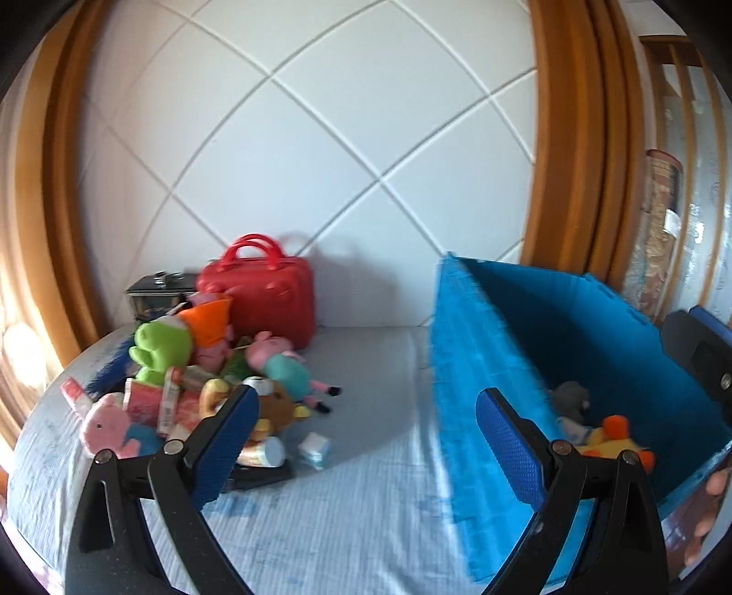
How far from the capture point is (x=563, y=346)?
1.892ft

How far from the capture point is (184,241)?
666 mm

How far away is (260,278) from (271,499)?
44.4 cm

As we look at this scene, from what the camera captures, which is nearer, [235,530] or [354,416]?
[235,530]

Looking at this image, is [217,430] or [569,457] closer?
[569,457]

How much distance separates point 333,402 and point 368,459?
153 millimetres

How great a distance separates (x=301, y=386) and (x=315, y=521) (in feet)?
0.862

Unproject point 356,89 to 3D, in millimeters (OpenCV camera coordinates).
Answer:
(-20, -536, 534)

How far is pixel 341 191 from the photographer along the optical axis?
657 mm

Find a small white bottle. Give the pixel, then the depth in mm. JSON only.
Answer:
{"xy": [268, 451], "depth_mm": 363}

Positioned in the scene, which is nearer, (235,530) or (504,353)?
(504,353)

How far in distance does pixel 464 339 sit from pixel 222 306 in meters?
0.474

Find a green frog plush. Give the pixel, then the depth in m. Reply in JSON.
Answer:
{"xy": [160, 343], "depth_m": 0.424}

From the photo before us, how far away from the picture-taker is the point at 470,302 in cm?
35.7

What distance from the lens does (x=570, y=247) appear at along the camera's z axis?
0.620 m

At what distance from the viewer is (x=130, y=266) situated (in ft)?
2.188

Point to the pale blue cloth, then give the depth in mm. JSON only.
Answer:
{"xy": [366, 504], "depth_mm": 362}

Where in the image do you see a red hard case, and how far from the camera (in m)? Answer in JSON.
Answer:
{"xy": [261, 298], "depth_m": 0.594}

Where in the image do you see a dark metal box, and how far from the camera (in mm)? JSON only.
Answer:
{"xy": [156, 293], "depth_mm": 600}

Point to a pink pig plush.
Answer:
(110,426)

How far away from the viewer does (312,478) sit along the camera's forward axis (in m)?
0.398

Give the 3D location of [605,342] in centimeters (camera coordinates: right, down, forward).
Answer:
(50.7, 6.9, 42.8)

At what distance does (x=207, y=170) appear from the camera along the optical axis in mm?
589
